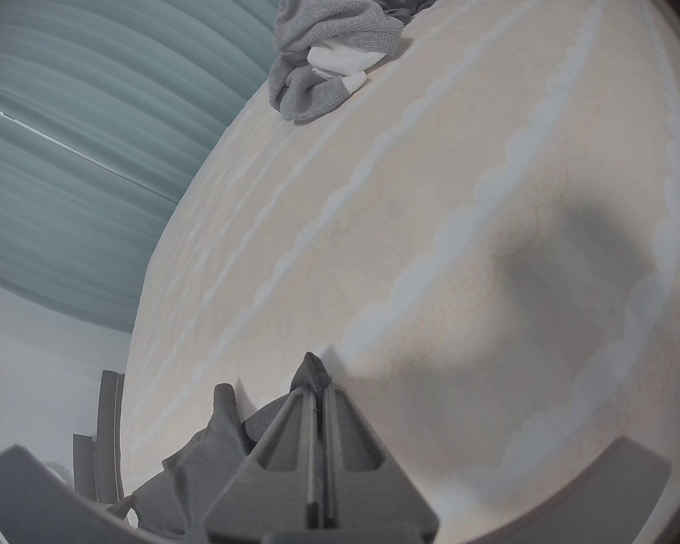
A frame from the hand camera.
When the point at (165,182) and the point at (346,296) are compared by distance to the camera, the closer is the point at (346,296).
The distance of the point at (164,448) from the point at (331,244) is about 13.3 inches.
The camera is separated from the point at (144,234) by 46.4 inches.
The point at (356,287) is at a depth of 4.3 inches.
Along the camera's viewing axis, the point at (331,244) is 5.1 inches out.
